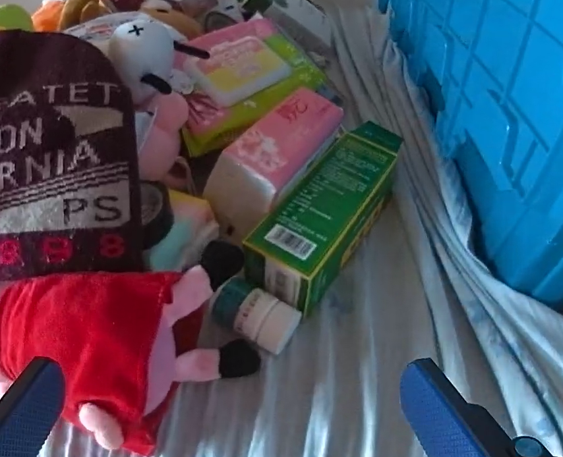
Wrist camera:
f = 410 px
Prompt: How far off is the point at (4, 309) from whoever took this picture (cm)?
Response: Somewhere near 18.8 centimeters.

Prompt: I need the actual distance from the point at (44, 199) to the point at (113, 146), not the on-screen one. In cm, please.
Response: Close to 5.0 centimeters.

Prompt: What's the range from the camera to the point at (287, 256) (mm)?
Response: It's about 256 millimeters away.

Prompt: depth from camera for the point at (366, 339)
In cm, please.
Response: Around 27.2 centimeters.

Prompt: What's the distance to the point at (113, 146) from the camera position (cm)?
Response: Somewhere near 21.6 centimeters.

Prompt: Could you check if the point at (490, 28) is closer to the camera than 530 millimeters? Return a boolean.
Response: true

